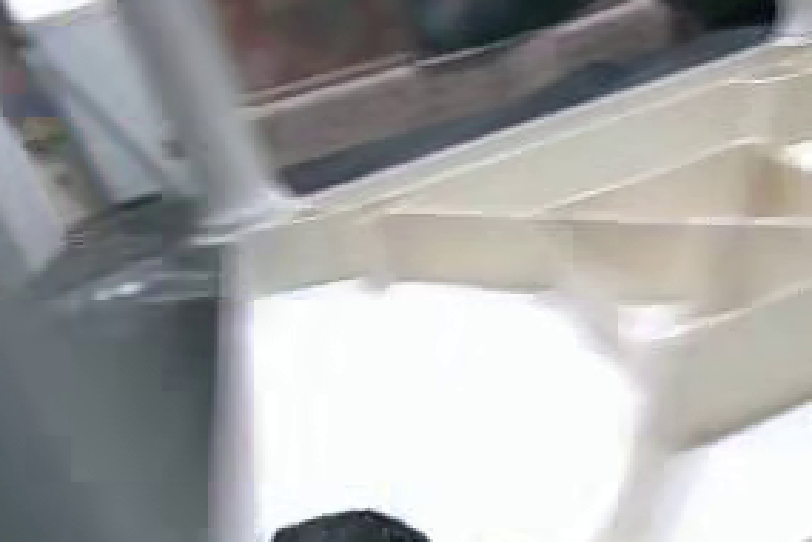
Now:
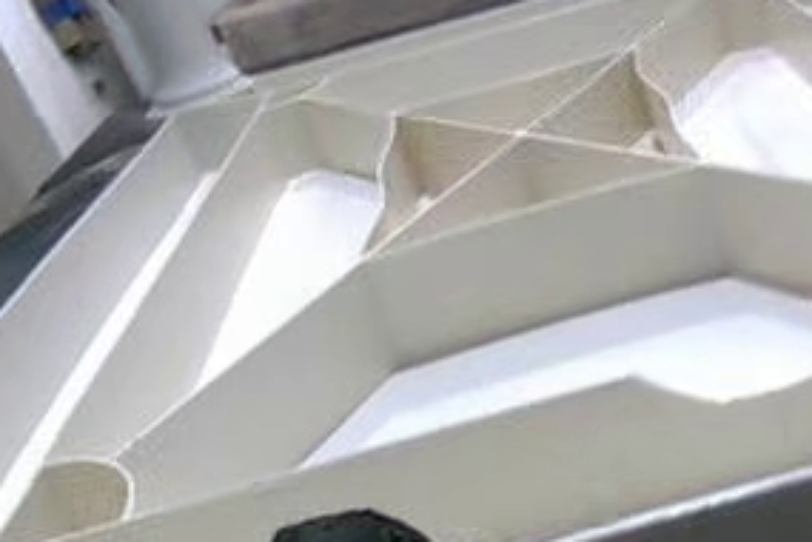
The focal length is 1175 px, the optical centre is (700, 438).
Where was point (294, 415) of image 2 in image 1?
out of view
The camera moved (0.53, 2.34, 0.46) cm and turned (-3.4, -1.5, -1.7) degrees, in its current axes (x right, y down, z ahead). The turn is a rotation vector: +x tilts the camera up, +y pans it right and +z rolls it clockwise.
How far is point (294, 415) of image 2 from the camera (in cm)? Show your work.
Match in image 1: out of view, so can't triangulate
Depth by eye ≈ 29.0 cm
